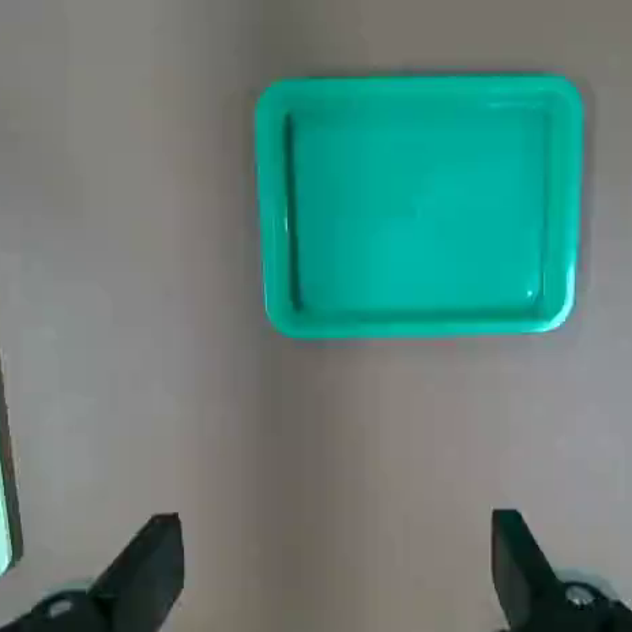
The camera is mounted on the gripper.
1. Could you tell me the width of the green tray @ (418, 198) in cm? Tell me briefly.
About 34 cm.
